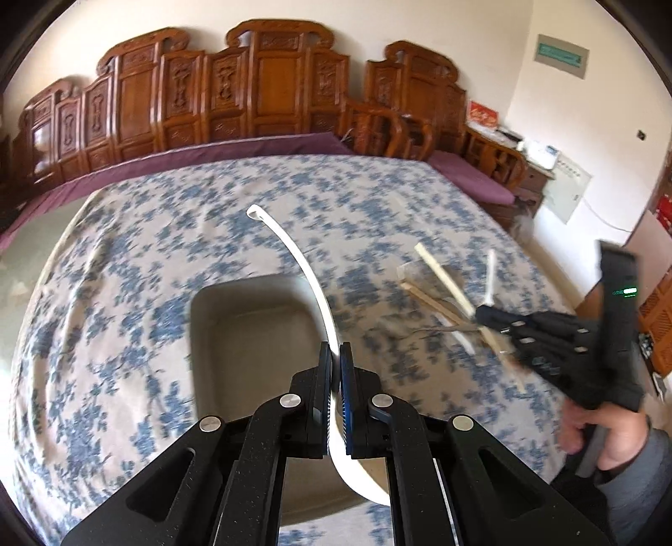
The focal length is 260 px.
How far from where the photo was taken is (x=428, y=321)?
11.95 inches

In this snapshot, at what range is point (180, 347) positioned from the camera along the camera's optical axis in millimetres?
231

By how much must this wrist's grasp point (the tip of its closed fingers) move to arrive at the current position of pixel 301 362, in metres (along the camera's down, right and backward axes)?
(0.040, -0.033, -0.114)

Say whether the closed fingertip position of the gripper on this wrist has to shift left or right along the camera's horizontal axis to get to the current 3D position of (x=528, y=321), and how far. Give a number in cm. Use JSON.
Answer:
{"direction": "right", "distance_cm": 17.3}

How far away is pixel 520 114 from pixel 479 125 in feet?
1.614

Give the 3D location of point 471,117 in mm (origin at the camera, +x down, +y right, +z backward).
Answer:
(-1114, 896, -1266)

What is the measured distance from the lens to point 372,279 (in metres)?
0.339

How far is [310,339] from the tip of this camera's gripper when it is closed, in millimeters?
136

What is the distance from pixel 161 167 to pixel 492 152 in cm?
163.8

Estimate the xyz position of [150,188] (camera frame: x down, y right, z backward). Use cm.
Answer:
(-21.7, -41.2, -43.5)

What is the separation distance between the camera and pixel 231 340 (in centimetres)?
24.5

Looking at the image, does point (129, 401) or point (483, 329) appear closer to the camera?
point (129, 401)

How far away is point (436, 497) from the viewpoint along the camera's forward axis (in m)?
0.038

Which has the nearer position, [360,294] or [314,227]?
[360,294]

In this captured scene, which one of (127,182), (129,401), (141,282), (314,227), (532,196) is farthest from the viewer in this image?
(532,196)

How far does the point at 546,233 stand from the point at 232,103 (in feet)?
6.879

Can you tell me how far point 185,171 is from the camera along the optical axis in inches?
19.59

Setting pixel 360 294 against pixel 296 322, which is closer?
pixel 296 322

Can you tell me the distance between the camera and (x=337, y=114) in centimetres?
109.2

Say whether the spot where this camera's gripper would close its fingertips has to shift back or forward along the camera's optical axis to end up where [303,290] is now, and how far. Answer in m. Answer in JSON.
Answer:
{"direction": "forward", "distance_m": 0.128}

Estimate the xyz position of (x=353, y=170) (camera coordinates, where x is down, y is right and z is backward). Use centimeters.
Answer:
(-28.2, 4.5, -58.6)

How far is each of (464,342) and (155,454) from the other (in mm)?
356

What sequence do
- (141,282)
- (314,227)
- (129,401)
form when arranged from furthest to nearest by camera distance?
(314,227) → (141,282) → (129,401)

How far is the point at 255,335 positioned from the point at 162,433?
142 mm

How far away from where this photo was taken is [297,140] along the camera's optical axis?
1020mm

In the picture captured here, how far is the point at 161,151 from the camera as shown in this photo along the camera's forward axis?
905 millimetres

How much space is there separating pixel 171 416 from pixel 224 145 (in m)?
1.100
